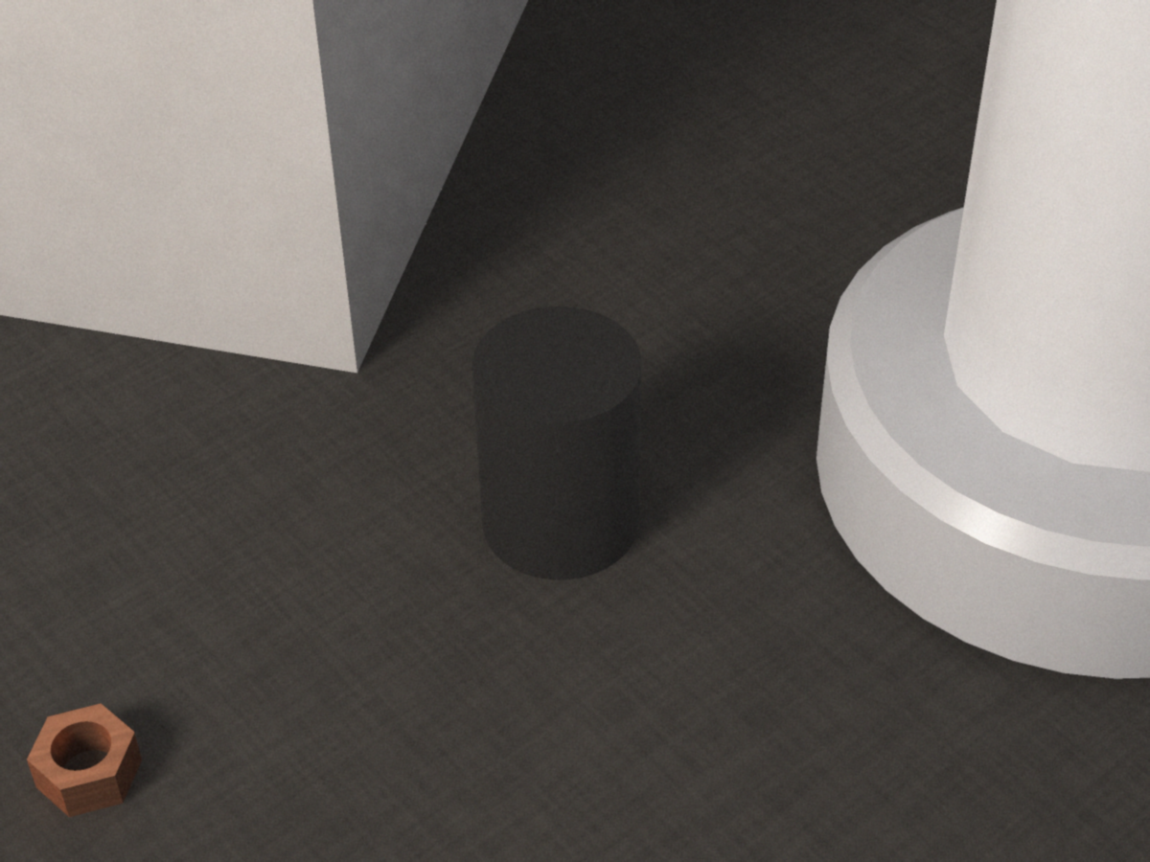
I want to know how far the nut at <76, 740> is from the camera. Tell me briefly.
0.360 m from the camera.
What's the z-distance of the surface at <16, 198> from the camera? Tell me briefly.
That's 0.418 m.
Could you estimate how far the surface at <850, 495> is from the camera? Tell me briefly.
I'd estimate 0.381 m.
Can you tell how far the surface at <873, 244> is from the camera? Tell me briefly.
Approximately 0.458 m.
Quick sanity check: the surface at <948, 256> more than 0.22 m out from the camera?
Yes
